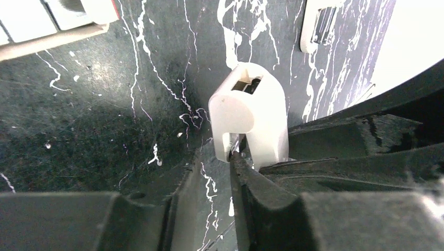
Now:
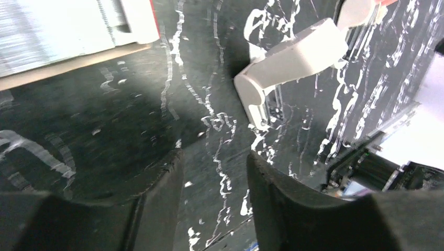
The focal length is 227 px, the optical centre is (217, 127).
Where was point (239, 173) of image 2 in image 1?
[224, 173]
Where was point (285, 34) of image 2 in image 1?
[259, 17]
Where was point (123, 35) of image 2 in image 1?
[70, 16]
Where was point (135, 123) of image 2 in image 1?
[99, 130]
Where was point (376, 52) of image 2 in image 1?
[340, 35]
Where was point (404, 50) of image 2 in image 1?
[361, 34]
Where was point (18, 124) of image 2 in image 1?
out of view
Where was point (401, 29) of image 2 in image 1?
[358, 13]
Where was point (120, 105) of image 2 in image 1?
[77, 110]
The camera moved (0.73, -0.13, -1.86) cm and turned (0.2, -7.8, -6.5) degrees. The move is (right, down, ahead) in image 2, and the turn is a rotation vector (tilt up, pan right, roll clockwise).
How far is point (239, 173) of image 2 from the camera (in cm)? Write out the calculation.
Match in image 1: (224, 173)
Lens distortion: small
Without the rotation = (224, 173) rotated by (-0.2, 7.8, 6.5) degrees = (250, 177)
Shift in x = 250 - 239 = 11 px
Pixels from centre = 250 - 217 = 33 px
Depth = (focal length * move right - pixels from centre * move ahead) / shift = (227 * 0.73 - 33 * (-1.86)) / 11 = (165.71 - (-61.38)) / 11 = 227.09 / 11 = 20.6 cm
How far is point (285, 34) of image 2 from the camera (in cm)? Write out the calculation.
Match in image 1: (259, 17)
Lens distortion: small
Without the rotation = (259, 17) rotated by (-0.2, 7.8, 6.5) degrees = (305, 21)
Shift in x = 305 - 285 = 20 px
Pixels from centre = 305 - 217 = 88 px
Depth = (focal length * move right - pixels from centre * move ahead) / shift = (227 * 0.73 - 88 * (-1.86)) / 20 = (165.71 - (-163.68)) / 20 = 329.39 / 20 = 16.5 cm
